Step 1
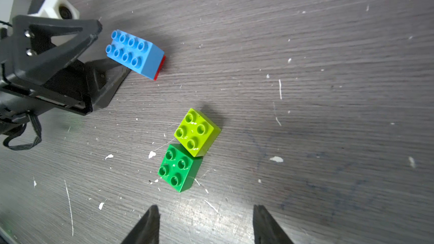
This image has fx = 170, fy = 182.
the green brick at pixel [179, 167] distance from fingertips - 7 centimeters
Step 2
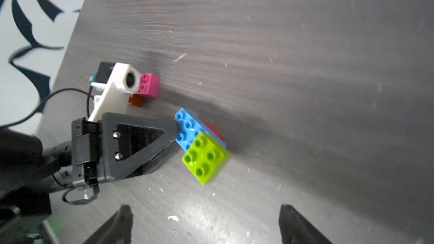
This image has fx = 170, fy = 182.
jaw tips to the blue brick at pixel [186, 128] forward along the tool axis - 9 centimeters
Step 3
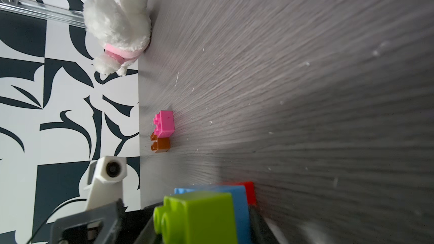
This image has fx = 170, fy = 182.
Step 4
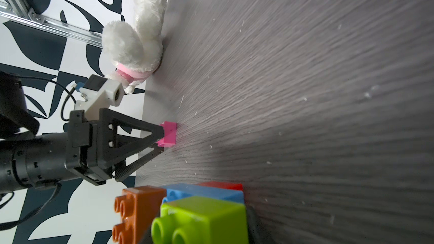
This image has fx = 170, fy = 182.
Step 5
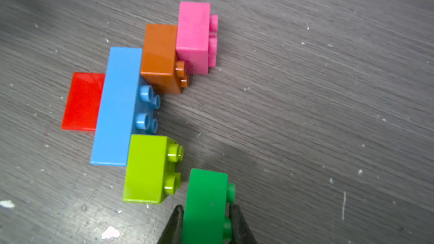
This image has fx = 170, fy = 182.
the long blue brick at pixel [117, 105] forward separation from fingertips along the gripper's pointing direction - 2 centimeters
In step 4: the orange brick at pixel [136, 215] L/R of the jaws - left
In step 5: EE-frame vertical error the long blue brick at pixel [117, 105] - up 5 centimeters
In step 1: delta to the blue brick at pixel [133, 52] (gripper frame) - left 9 centimeters, then up 6 centimeters, then forward 13 centimeters
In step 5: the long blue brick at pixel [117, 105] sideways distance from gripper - left 5 centimeters
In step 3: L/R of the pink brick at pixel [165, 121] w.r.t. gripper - left
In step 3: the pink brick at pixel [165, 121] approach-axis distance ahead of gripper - 16 centimeters
